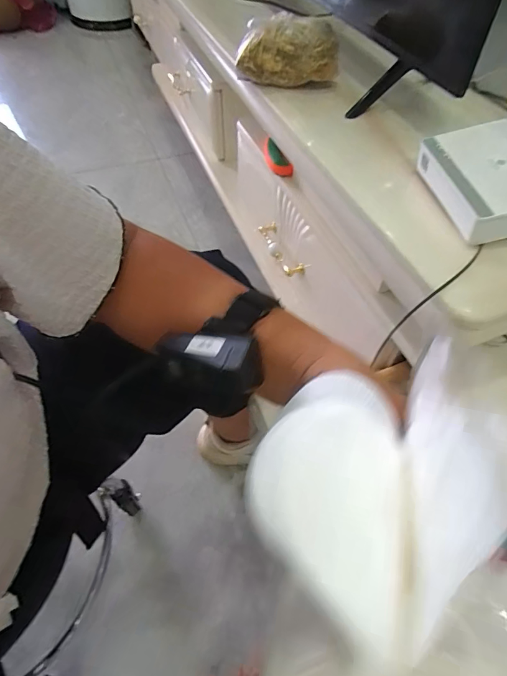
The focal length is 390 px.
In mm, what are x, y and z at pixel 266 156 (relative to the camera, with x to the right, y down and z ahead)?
(27, -341, 697)

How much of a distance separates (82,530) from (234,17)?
3.470 feet

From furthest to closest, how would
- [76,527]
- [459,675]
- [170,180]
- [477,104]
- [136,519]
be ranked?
[170,180], [136,519], [477,104], [76,527], [459,675]

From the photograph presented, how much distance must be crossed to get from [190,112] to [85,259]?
120.3 centimetres

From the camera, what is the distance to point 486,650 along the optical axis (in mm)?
181

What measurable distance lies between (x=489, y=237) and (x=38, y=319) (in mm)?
399

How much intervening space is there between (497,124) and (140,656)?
0.850 meters

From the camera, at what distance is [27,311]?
24.6 centimetres

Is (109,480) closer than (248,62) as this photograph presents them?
No

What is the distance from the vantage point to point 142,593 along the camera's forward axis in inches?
26.82

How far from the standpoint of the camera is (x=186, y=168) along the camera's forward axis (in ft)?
4.559

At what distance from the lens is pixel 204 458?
0.776m

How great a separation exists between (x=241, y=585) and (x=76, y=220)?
2.124 ft

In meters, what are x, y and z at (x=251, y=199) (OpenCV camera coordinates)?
(-0.002, -0.414, 1.122)

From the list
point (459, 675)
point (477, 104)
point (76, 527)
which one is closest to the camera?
point (459, 675)

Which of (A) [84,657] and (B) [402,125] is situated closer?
(B) [402,125]

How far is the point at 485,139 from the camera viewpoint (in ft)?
1.312

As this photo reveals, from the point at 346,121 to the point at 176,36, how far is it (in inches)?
35.14

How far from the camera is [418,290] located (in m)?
0.377

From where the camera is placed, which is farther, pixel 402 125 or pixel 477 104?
pixel 477 104

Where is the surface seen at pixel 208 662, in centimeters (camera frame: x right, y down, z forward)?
(-5.9, 45.5, 62.3)

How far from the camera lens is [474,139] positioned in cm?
40.7

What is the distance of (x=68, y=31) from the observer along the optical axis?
1.948 m
